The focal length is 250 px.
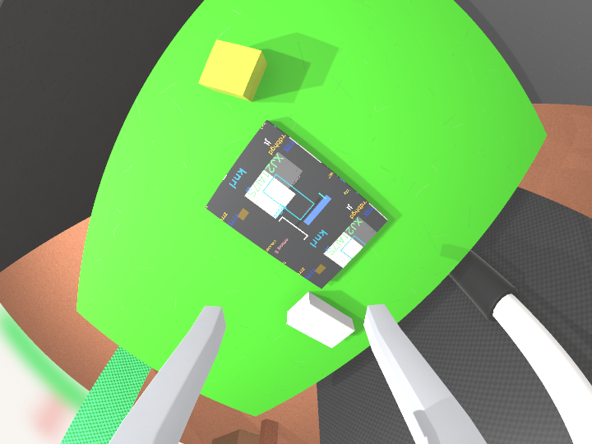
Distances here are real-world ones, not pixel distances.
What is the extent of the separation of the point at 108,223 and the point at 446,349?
0.76 metres

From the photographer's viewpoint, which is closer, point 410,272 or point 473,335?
point 410,272

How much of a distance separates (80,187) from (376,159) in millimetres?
771

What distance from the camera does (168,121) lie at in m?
0.27

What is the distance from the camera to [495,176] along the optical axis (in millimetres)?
290

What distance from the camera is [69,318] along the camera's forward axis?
156.8 cm

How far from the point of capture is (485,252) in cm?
52.9

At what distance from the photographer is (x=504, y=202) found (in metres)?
0.30

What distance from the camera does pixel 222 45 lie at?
0.20 meters

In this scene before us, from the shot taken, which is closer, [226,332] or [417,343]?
[226,332]

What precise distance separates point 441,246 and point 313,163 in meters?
0.23

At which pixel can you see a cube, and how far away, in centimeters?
(233, 70), 20.8 centimeters

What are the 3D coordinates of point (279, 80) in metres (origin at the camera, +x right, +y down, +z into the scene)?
(-0.020, -0.167, 0.257)

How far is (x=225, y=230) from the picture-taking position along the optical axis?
1.062ft

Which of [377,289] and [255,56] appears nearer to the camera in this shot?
[255,56]

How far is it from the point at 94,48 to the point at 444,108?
0.62 meters

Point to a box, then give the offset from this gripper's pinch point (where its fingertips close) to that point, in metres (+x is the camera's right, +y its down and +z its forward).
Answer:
[320,321], offset (0.036, 0.097, 0.224)

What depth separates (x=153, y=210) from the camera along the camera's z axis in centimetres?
31.4

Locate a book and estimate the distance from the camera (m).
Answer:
(294,206), 0.295 m

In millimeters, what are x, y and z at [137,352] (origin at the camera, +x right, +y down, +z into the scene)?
(-370, 305, 434)
